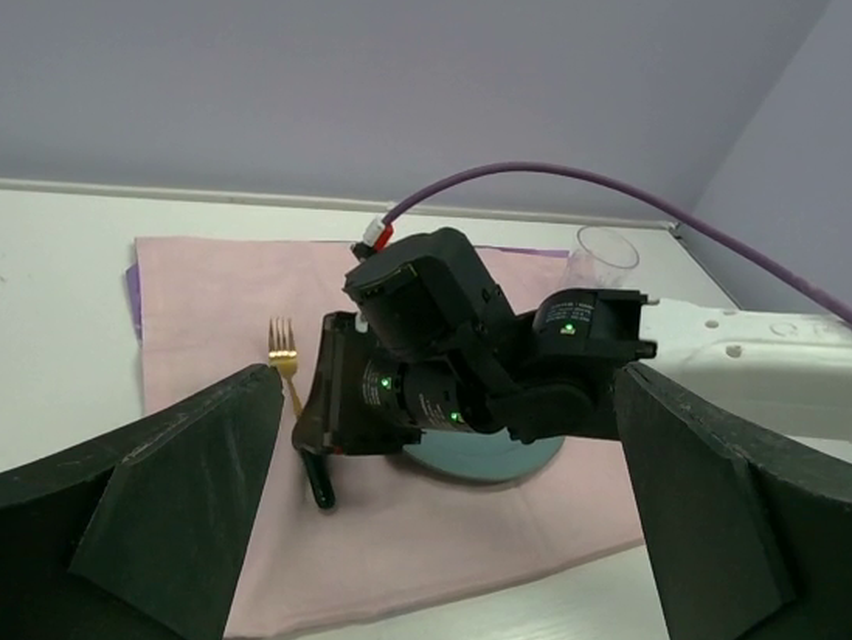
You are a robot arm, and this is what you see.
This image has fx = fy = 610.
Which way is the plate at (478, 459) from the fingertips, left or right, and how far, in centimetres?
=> 1.3cm right
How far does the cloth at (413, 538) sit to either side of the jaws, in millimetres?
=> 39mm left
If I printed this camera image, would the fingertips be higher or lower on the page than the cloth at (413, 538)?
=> Higher
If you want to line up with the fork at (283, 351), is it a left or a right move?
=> Left
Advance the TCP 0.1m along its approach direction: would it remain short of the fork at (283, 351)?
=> Yep
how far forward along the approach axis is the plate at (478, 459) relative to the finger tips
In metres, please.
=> 0.152m
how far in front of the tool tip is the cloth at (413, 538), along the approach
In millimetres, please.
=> 75mm
